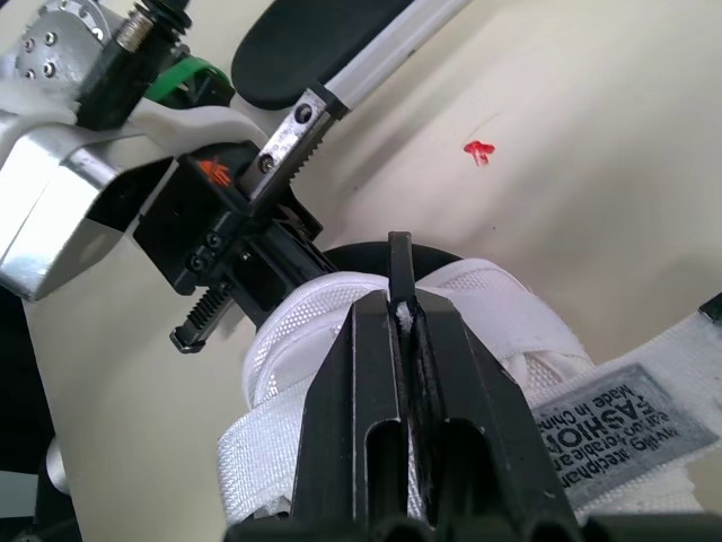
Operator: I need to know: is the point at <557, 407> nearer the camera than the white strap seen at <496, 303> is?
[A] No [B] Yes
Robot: B
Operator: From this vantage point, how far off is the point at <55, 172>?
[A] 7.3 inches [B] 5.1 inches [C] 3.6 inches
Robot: C
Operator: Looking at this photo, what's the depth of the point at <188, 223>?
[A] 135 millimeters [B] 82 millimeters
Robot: A
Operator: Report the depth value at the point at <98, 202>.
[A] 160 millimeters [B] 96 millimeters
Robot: B
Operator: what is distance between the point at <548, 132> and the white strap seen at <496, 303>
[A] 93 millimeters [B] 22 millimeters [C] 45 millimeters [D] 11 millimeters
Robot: A
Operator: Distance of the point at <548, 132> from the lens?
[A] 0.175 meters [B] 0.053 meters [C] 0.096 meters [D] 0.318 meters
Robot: A
